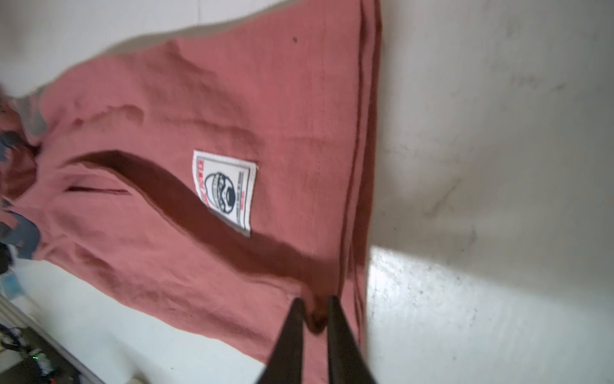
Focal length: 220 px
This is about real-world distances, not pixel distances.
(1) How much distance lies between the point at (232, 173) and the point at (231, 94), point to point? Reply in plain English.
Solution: Somewhere around 4.0cm.
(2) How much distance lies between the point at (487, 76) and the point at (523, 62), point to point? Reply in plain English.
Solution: Somewhere around 1.1cm.
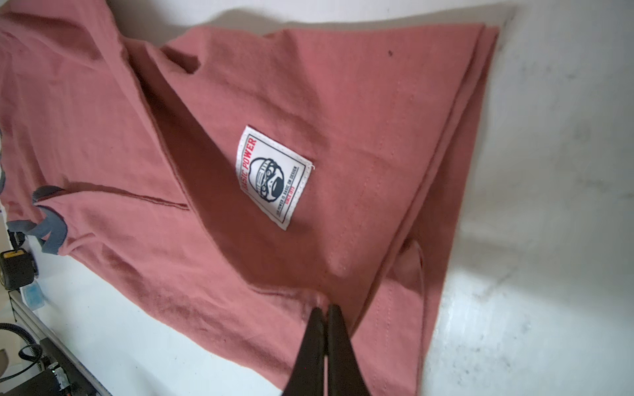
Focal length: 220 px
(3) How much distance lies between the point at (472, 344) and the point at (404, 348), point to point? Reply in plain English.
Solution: Somewhere around 3.3cm.
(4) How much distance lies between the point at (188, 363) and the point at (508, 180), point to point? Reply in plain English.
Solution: Somewhere around 30.8cm.
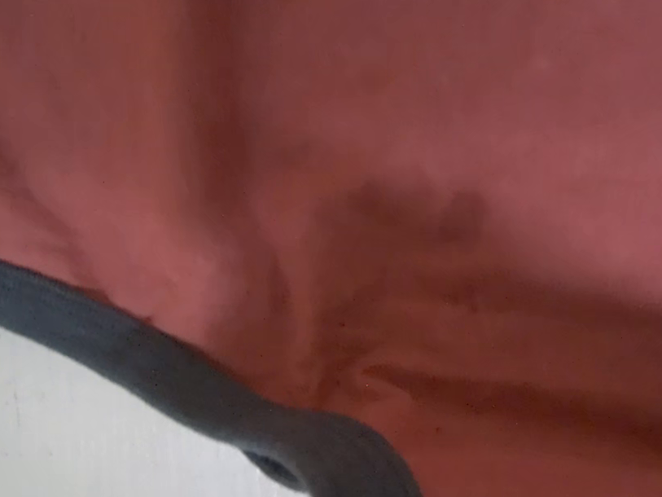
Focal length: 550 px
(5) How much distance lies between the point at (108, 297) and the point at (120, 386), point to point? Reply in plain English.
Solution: Somewhere around 2.4cm.
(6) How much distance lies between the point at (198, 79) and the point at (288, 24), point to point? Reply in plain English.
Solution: Somewhere around 2.5cm.
